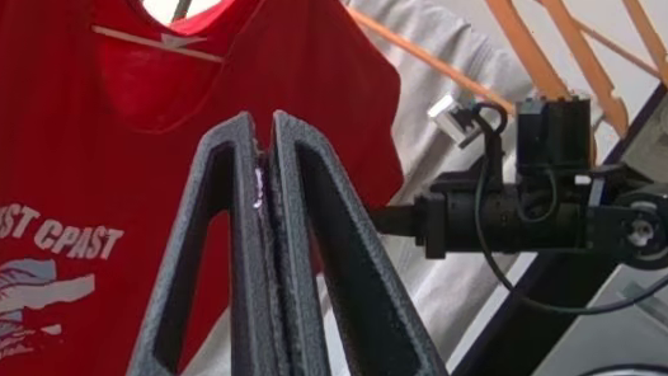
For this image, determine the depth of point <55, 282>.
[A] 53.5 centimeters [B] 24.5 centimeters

[A]

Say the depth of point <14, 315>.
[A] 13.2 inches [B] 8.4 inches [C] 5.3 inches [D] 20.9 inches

[D]

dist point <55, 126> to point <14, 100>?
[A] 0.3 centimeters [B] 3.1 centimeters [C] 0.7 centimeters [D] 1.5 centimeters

[B]

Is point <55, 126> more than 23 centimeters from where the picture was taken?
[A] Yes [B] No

[A]

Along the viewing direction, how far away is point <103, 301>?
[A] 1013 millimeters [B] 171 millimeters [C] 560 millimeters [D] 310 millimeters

[C]

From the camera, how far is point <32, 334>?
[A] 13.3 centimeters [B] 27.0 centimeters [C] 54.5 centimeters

[C]

